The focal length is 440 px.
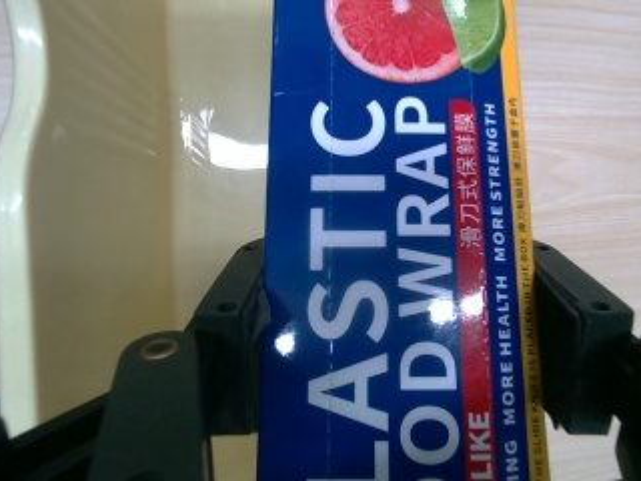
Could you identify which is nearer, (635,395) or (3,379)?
(635,395)

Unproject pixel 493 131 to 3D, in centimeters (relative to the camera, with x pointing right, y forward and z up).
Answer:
(3.6, 8.9, 2.3)

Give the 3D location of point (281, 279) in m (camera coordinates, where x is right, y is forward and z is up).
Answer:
(-0.007, 0.084, -0.008)

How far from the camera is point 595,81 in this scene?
315 millimetres

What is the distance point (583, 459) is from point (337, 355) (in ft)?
1.22

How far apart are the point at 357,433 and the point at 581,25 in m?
0.36

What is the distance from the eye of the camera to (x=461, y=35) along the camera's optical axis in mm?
93

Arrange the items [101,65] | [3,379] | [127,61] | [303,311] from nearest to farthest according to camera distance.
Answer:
[303,311]
[3,379]
[101,65]
[127,61]

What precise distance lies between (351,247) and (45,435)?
0.184 feet

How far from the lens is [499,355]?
0.08m

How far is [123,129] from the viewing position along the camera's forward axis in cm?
20.8

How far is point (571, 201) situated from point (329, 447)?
0.31m

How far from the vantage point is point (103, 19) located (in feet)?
0.62

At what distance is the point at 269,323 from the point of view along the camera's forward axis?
0.08 m

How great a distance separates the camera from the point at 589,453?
342 millimetres

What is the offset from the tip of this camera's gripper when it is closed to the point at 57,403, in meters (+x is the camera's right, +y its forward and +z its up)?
(-0.102, 0.033, -0.046)

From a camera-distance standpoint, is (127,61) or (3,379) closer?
(3,379)

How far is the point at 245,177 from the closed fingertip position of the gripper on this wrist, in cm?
19.4

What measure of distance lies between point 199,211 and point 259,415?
0.22 meters

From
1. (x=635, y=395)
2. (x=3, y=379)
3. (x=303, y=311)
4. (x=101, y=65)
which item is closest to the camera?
(x=635, y=395)

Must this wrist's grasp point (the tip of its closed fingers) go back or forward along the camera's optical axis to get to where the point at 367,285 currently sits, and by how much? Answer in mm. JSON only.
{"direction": "back", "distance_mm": 29}

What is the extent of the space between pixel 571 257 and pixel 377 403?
12.02 inches

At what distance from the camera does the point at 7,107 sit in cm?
27.9

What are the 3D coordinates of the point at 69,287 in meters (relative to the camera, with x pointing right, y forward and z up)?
(-0.087, 0.156, -0.016)

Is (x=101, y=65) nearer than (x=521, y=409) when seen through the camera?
No

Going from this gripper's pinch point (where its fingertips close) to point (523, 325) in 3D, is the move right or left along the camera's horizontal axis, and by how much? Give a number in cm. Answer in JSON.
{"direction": "right", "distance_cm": 2.2}

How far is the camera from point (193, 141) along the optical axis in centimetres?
28.2
